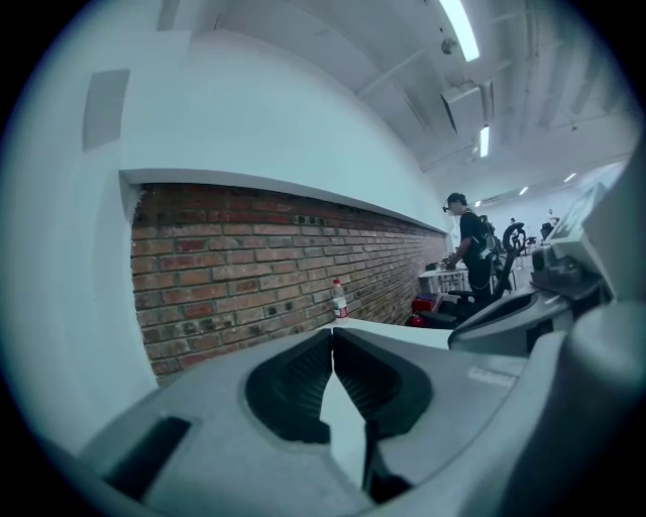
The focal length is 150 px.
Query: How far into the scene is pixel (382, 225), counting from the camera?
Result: 131.5 centimetres
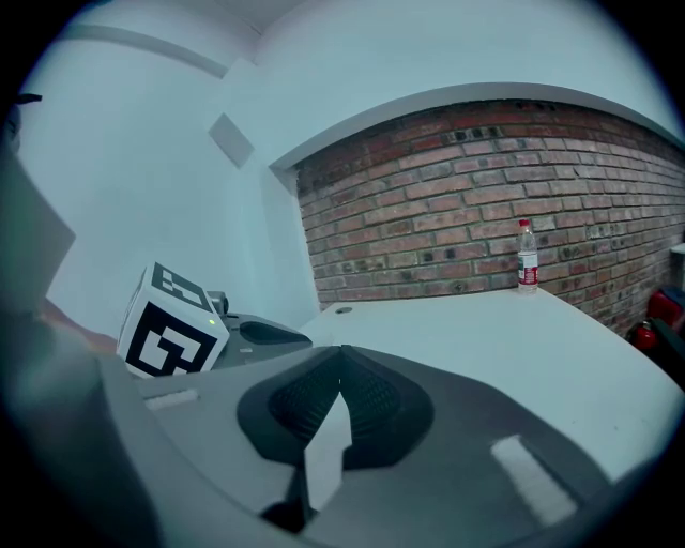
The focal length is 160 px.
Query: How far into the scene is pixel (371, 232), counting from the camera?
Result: 61.6 centimetres
